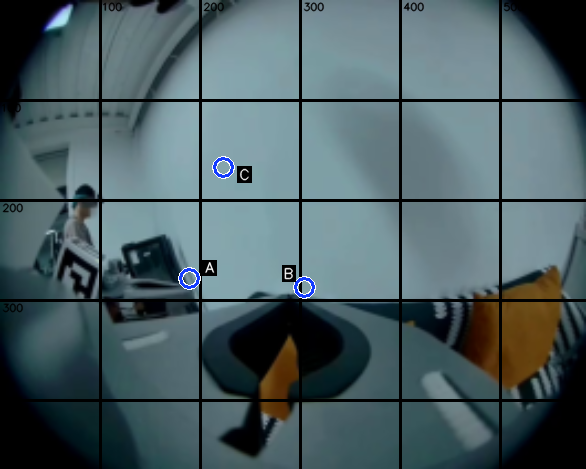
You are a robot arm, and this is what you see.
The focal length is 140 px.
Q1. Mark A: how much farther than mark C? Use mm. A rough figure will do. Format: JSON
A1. {"value_mm": 498}

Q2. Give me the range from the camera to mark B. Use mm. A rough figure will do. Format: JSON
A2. {"value_mm": 528}

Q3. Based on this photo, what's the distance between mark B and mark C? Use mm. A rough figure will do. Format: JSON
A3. {"value_mm": 621}

